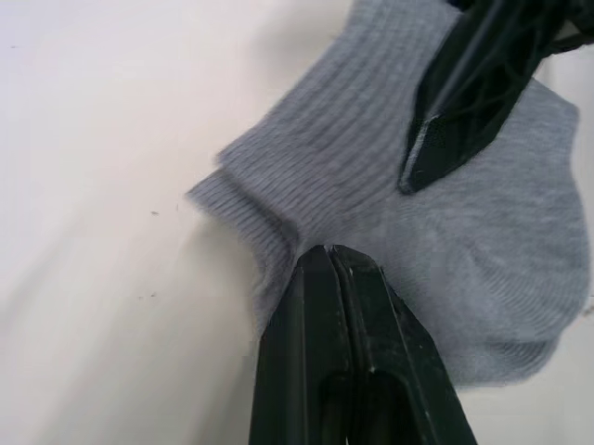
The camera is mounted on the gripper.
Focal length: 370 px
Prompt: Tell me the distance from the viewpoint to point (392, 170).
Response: It's about 3.9 inches away.

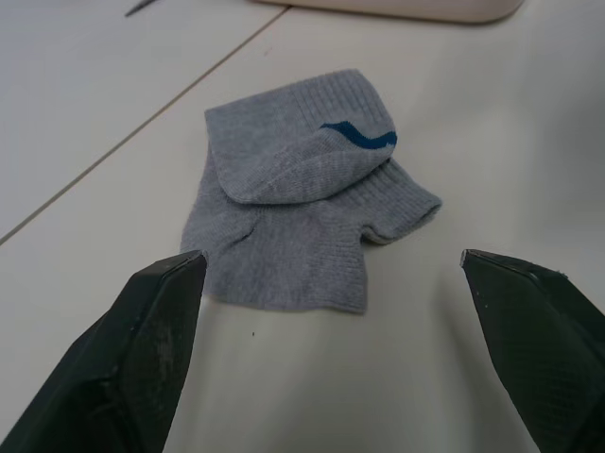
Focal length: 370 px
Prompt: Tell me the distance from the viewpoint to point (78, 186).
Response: It's about 7.2 inches away.

